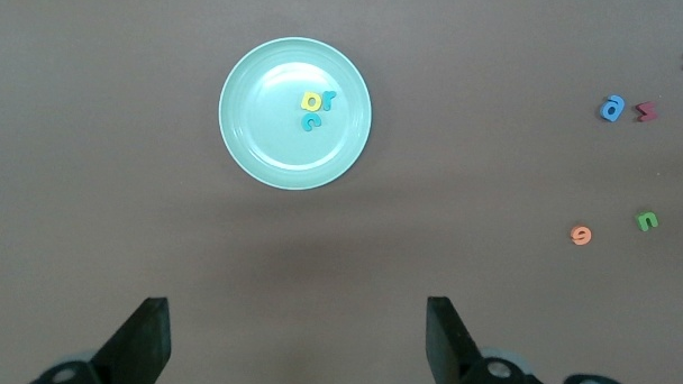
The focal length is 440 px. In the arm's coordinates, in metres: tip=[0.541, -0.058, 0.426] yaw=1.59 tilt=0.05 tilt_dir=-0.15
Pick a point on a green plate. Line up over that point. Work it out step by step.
Green plate: at (294, 103)
Where the gripper would land: (322, 143)
Error right in the picture ≈ -0.036 m
Error up in the picture ≈ 0.054 m
Picture right, in the arm's axes = (cos(yaw), sin(yaw)) = (cos(1.59), sin(1.59)) = (-0.019, 1.000)
Picture up, in the arm's axes = (-sin(yaw), cos(yaw)) = (-1.000, -0.019)
Move = error right * picture right + error up * picture up = -0.036 * (-0.019, 1.000) + 0.054 * (-1.000, -0.019) = (-0.053, -0.037) m
New position = tip + move = (0.541, -0.058) + (-0.053, -0.037) = (0.488, -0.095) m
Length of the move = sqrt((-0.053)^2 + (-0.037)^2) = 0.065 m
Lined up to begin with (within 0.02 m)? 0.065 >= 0.02, so no
